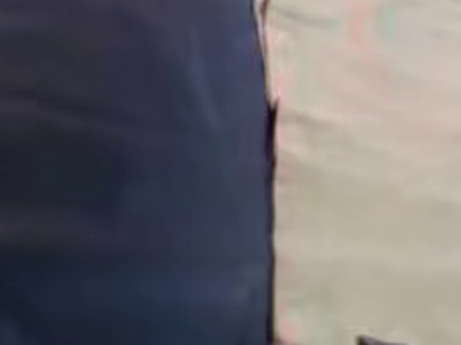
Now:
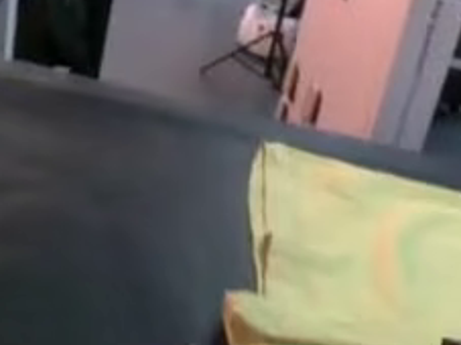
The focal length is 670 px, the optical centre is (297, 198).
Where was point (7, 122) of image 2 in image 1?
out of view
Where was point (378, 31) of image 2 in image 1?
out of view
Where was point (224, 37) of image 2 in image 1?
out of view
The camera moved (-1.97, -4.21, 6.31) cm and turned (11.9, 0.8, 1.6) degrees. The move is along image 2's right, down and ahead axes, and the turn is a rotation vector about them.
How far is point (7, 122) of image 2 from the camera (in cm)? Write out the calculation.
Match in image 1: out of view, so can't triangulate
Depth by eye ≈ 44.9 cm
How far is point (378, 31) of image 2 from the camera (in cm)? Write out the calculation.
Match in image 1: out of view, so can't triangulate
Depth by eye ≈ 129.1 cm
